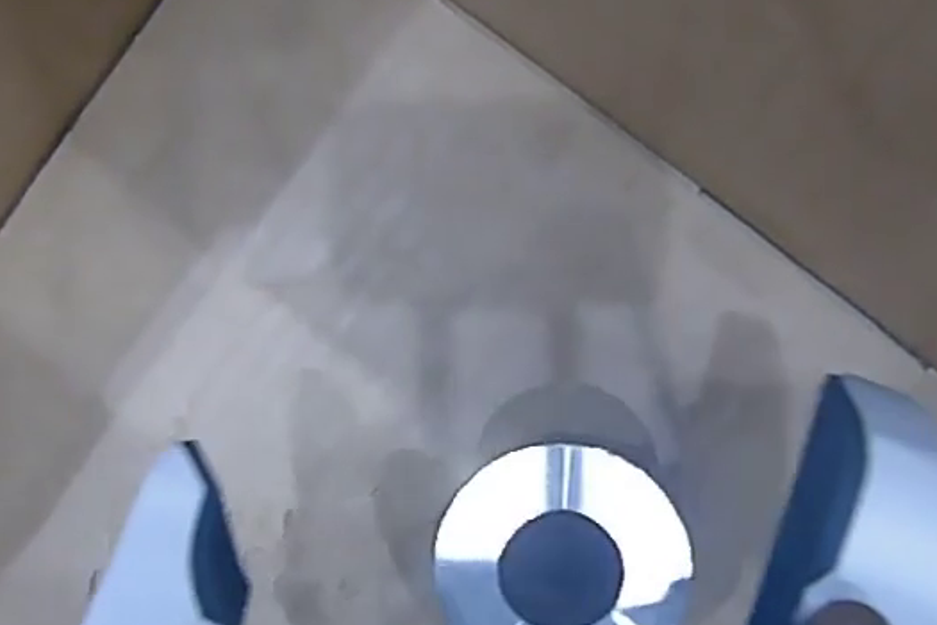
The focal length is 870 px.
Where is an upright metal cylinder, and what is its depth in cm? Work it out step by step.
Position in the image: (559, 570)
Endpoints: (434, 570), (691, 570)
Span in the image = 691 - 434 = 257 px
True span ≈ 3.7 cm
Distance = focal length * true span / span in the image = 870 * 3.7 / 257 = 12.5 cm
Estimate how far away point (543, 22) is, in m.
0.147
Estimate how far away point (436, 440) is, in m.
0.174
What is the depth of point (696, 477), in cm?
17.1
